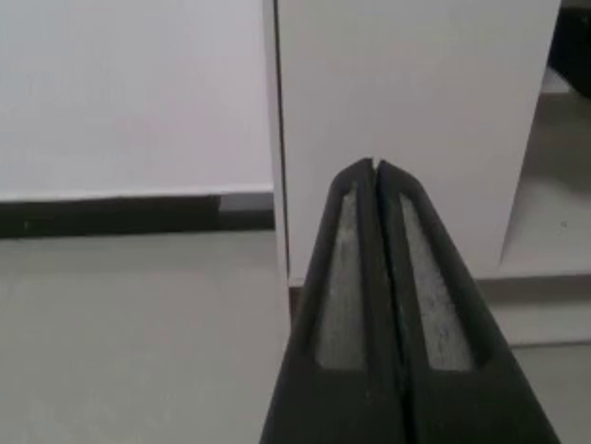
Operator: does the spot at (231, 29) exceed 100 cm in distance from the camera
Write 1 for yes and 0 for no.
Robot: 0
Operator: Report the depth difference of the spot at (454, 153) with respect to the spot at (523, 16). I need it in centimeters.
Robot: 8.4 cm
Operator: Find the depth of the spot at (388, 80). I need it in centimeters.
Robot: 52.8 cm
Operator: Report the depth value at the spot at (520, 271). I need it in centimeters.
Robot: 69.8 cm
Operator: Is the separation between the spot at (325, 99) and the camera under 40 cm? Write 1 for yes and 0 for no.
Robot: 0
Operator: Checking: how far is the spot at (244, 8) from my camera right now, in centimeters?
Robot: 74.9 cm
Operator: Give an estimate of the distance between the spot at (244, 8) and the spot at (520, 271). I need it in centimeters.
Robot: 44.9 cm
